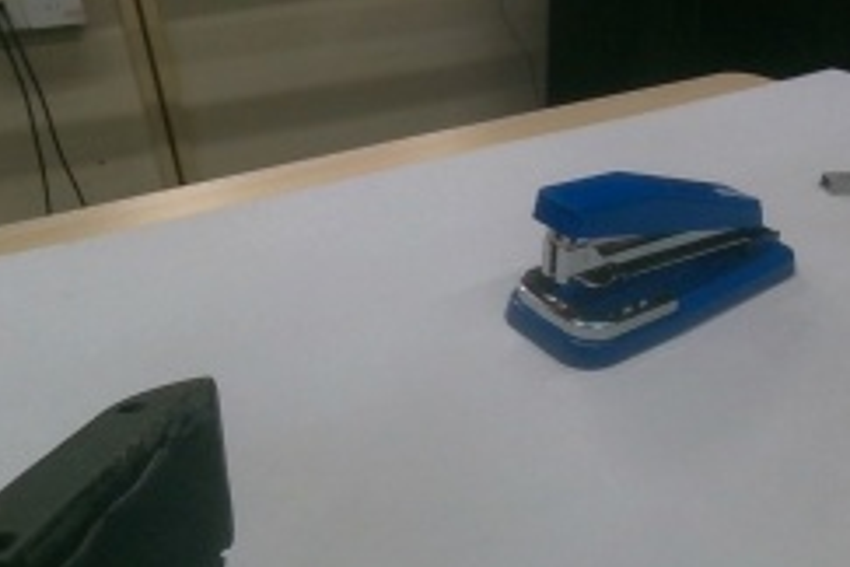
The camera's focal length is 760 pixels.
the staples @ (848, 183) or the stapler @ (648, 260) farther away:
staples
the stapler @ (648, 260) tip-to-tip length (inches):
4.5
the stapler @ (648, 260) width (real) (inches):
2.6
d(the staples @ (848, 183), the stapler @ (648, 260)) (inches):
7.4
